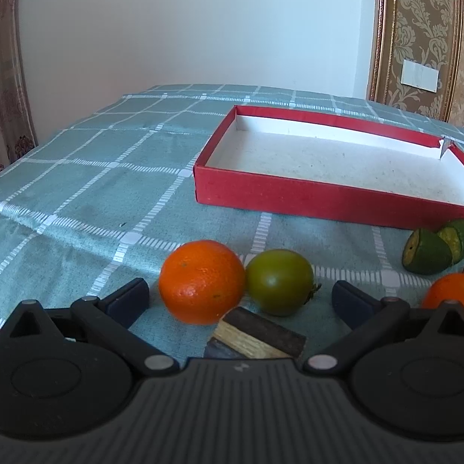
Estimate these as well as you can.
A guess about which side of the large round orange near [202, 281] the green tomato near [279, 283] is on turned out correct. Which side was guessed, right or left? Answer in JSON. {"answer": "right"}
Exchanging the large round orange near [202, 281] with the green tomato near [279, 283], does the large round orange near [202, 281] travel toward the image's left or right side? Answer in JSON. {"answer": "right"}
